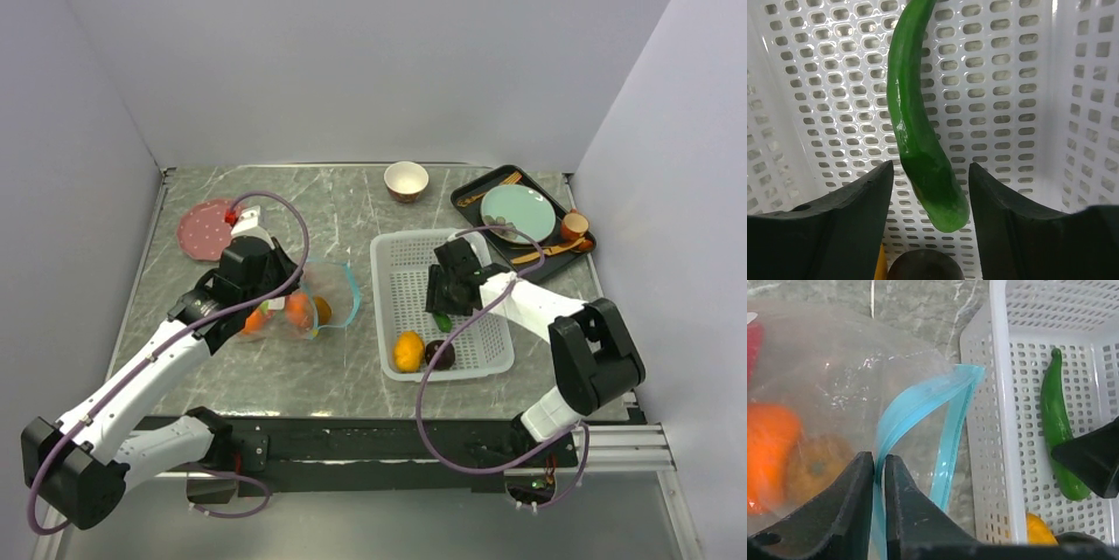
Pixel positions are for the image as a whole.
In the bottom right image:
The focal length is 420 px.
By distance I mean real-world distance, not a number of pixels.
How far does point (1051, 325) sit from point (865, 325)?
206 millimetres

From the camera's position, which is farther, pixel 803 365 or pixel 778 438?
pixel 803 365

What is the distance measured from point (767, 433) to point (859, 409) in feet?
0.39

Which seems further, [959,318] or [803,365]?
[959,318]

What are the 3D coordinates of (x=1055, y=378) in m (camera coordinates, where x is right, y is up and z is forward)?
(0.128, 0.044, 0.456)

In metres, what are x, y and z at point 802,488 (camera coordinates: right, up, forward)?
(-0.078, -0.041, 0.247)

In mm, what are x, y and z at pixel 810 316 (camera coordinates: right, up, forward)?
(-103, 88, 347)

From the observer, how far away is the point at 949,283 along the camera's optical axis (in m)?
0.42

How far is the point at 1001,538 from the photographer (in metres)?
0.35

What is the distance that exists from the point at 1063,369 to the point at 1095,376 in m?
0.05

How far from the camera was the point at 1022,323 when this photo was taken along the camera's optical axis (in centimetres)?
44.0

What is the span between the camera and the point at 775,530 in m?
0.08

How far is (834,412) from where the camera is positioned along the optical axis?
35.0 centimetres

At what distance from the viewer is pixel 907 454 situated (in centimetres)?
38.2

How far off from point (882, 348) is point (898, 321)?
33mm

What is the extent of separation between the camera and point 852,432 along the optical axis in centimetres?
35.5

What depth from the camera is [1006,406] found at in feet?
1.02

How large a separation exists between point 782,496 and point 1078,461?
0.894 feet

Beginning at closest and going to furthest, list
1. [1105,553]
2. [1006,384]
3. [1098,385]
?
[1105,553]
[1006,384]
[1098,385]

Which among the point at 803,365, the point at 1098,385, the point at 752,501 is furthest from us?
the point at 1098,385

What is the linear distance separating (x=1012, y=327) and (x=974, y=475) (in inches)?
6.20

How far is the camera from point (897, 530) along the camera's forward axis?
0.08 meters

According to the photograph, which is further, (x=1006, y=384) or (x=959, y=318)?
(x=959, y=318)
